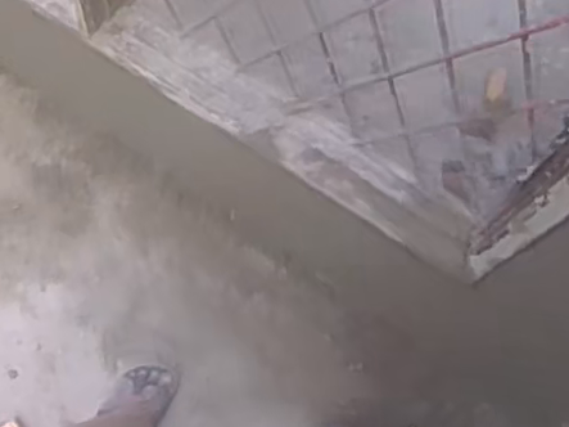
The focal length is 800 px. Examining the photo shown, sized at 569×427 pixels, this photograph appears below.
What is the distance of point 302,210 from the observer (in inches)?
66.57

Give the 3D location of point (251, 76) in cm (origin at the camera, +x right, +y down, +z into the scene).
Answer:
(-5.6, -22.7, 131.8)

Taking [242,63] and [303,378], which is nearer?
[242,63]

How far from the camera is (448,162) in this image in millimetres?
1807

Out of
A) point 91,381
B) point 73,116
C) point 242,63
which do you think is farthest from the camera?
point 73,116

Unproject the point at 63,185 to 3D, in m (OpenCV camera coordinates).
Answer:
(-0.482, -0.060, 1.709)

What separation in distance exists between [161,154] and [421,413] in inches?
30.35

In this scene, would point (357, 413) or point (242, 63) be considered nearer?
point (242, 63)

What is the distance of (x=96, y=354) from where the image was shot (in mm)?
1597

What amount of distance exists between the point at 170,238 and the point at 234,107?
0.437m

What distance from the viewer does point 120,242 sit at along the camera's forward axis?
1677 mm

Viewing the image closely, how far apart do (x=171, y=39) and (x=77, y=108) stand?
0.500 m

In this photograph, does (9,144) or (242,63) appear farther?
(9,144)

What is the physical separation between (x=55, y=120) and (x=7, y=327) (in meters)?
0.466

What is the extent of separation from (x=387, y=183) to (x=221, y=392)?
603 mm

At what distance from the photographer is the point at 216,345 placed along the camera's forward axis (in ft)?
5.435

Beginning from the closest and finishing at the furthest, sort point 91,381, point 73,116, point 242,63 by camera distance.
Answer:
point 242,63 → point 91,381 → point 73,116

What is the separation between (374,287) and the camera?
5.540 ft

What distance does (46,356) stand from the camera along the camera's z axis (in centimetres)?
158.7

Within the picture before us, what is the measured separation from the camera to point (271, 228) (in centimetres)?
170.0

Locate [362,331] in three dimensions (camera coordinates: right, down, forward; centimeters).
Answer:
(16.1, 24.5, 170.2)

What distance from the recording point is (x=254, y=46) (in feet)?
4.192

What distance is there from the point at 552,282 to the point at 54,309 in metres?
0.964
